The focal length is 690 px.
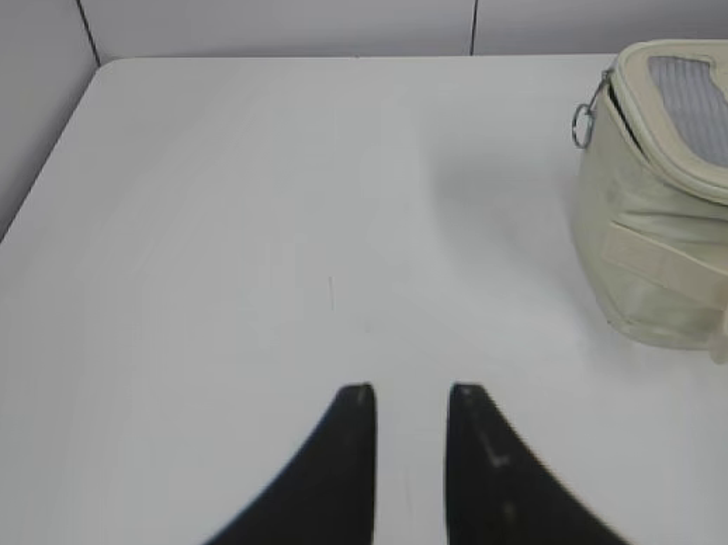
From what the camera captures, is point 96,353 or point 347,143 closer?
point 96,353

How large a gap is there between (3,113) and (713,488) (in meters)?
0.601

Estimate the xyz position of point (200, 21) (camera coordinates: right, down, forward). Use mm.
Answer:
(-174, -267, 737)

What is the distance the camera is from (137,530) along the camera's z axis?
400mm

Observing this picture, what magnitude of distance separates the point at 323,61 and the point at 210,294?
0.334m

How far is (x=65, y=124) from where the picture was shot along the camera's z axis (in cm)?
70.8

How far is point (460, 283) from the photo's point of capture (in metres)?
0.512

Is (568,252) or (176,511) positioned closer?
(176,511)

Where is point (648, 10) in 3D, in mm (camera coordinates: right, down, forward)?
(317, -292, 752)

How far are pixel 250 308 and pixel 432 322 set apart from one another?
5.16 inches

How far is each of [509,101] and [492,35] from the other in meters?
0.138

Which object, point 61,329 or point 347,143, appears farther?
point 347,143

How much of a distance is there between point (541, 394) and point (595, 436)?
0.041 meters

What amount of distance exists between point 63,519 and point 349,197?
1.017 feet

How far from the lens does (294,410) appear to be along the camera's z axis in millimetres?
446

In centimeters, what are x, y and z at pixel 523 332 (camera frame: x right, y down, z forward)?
(11.1, 4.2, 47.9)

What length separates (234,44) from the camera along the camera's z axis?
757mm

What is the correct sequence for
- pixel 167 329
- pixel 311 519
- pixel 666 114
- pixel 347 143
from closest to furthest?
1. pixel 311 519
2. pixel 666 114
3. pixel 167 329
4. pixel 347 143

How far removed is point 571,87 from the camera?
68.0 cm

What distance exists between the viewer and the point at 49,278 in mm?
533

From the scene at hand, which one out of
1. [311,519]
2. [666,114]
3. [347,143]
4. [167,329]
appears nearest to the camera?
[311,519]

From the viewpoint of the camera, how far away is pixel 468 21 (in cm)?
75.0

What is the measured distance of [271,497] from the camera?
8.3 cm
